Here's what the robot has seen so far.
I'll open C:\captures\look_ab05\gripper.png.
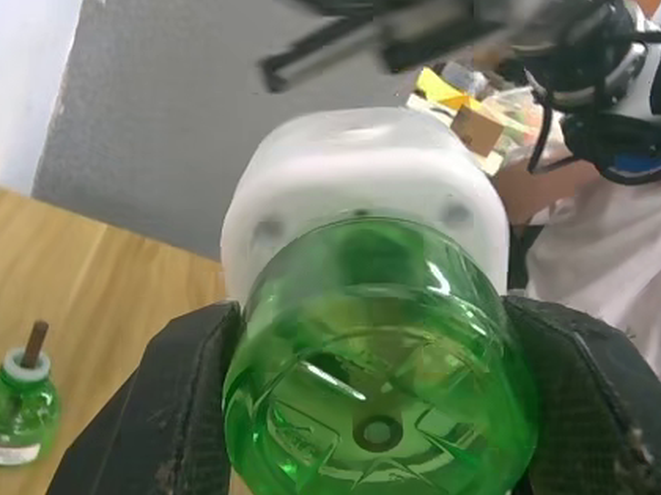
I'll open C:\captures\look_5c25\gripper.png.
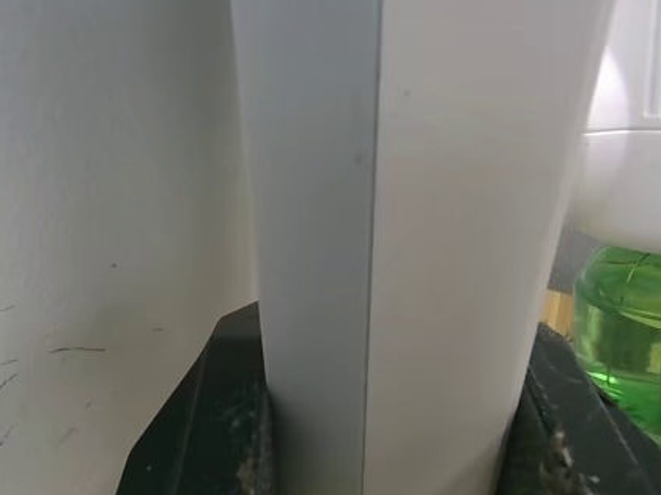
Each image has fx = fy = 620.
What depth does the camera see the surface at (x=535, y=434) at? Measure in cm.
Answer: 6.2 cm
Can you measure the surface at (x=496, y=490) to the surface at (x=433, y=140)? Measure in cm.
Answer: 4.4 cm
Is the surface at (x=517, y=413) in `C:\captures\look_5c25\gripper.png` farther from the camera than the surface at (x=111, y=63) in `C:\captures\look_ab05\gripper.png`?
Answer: no
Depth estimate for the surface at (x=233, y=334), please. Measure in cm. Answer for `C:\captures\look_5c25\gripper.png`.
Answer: 7.6 cm
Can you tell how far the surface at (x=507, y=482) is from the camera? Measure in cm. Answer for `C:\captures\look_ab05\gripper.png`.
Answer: 8.2 cm
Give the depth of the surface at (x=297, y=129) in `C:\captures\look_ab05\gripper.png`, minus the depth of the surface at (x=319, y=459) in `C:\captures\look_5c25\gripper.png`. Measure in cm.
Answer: 4.8 cm
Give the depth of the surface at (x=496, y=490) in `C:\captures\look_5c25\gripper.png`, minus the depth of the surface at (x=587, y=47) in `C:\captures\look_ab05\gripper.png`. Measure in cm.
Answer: -22.1 cm
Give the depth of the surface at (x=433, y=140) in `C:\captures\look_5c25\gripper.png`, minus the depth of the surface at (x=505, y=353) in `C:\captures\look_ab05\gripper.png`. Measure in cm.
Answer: -2.4 cm
